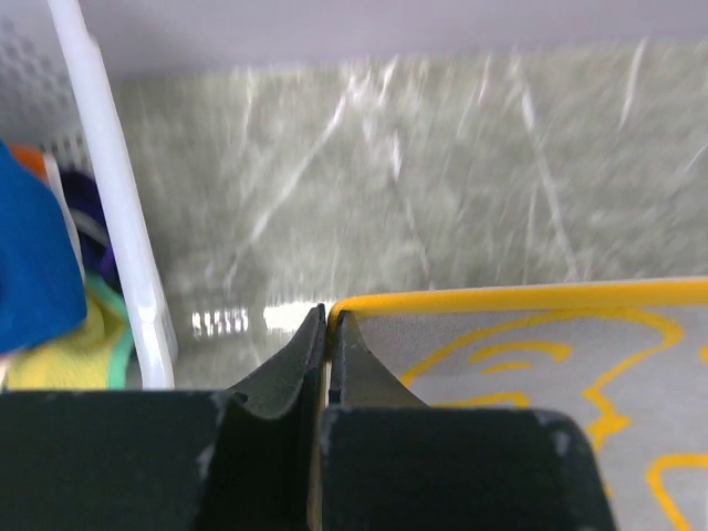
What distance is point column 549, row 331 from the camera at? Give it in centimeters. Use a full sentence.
Looking through the camera, point column 549, row 331 is about 16.2 centimetres away.
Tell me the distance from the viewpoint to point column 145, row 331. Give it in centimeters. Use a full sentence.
Point column 145, row 331 lies at roughly 19.7 centimetres from the camera.
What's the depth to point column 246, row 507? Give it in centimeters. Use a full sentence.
The camera sees point column 246, row 507 at a depth of 4.6 centimetres.
